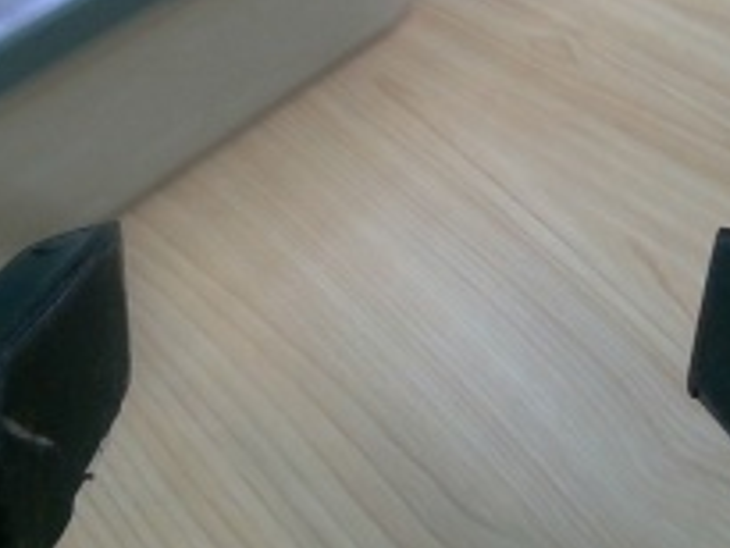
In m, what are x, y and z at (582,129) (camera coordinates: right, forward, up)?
(0.077, 0.276, 0.051)

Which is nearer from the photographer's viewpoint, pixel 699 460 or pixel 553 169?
pixel 699 460

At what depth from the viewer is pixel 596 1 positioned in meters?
0.31

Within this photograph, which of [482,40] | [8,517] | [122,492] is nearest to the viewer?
[8,517]

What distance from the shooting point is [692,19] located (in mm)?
301

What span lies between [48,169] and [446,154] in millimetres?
135

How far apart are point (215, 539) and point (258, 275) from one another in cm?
8.4

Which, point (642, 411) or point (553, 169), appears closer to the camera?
point (642, 411)

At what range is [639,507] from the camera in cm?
20.3

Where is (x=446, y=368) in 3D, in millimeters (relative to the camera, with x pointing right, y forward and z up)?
(24, 230, -27)

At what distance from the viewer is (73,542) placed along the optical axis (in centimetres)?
21.3

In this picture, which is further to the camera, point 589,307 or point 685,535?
point 589,307

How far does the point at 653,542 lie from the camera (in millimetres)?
198

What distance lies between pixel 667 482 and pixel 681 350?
40 millimetres

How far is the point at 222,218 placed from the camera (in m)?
0.27

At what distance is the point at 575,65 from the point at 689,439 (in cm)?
14.9

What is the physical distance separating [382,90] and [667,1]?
12.1 centimetres

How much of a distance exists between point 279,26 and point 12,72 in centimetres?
9.8

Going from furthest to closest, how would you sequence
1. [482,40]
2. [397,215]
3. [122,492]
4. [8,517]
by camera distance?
1. [482,40]
2. [397,215]
3. [122,492]
4. [8,517]

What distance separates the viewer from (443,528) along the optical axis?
205mm

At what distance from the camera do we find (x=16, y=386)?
0.07 m

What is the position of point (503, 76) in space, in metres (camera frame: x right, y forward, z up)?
(0.053, 0.295, 0.076)

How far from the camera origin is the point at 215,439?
225 mm
